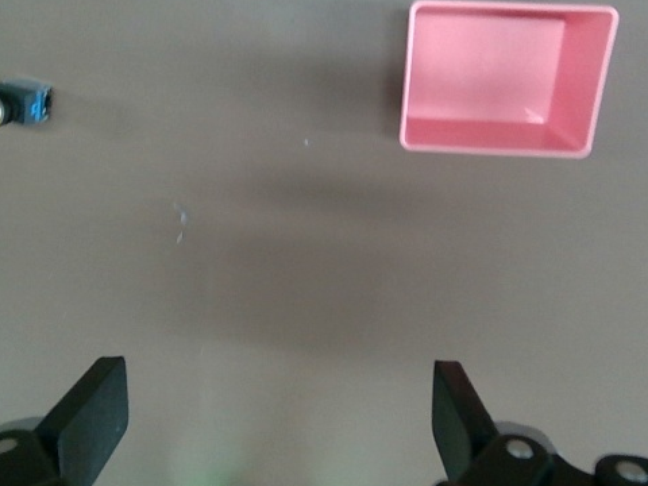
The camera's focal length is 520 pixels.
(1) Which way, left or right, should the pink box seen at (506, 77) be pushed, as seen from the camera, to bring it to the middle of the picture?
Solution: left
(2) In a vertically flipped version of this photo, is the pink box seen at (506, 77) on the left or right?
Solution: right
